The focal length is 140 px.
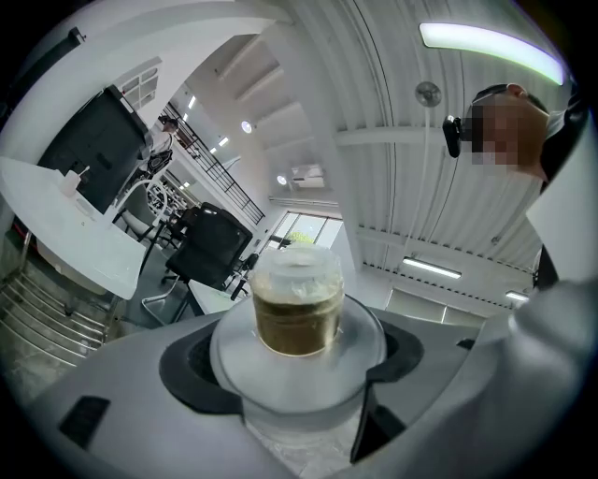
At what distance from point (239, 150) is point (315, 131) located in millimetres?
5891

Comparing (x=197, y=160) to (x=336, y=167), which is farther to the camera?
(x=197, y=160)

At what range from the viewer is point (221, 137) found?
489.3 centimetres

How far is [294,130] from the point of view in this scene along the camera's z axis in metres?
4.833

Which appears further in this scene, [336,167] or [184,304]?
[336,167]

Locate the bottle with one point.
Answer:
(297,305)

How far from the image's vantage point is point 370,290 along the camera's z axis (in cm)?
363.6

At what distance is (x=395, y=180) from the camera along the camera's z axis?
153.9 cm

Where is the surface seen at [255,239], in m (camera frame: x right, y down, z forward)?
(-2.038, 0.023, 6.853)

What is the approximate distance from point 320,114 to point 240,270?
6.407 metres

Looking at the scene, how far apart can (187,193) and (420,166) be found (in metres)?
7.944

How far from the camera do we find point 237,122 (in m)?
4.929

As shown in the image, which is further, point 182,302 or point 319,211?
point 319,211

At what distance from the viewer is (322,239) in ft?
18.277

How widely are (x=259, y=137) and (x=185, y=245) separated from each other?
716.2 centimetres

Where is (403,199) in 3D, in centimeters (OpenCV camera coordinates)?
(151.6, -56.7, 169.7)

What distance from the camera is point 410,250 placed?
232.9 cm

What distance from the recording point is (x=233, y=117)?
468.9 centimetres
